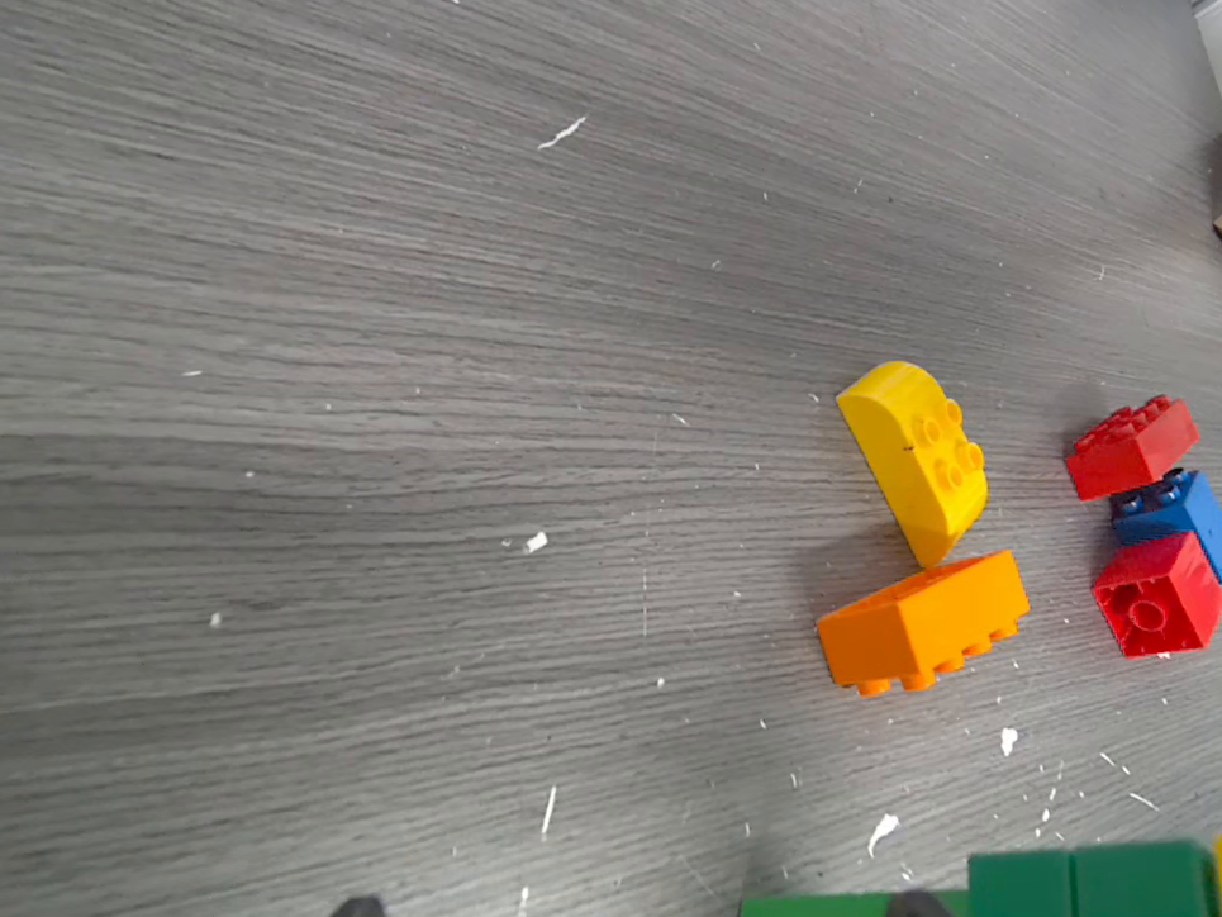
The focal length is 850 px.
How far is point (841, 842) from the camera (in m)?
0.237
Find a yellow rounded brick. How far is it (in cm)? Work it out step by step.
Location: (919, 460)
Edges: (877, 481), (966, 435)
Apparent size = √((966 - 877)² + (481 - 435)²) = 100 px
Physical size ≈ 3.4 cm
Depth = focal length × physical size / apparent size = 850 × 3.4 / 100 = 28.9 cm
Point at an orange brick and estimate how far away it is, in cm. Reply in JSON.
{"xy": [919, 618], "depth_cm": 23.2}
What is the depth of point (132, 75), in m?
0.180
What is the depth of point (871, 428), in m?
0.282
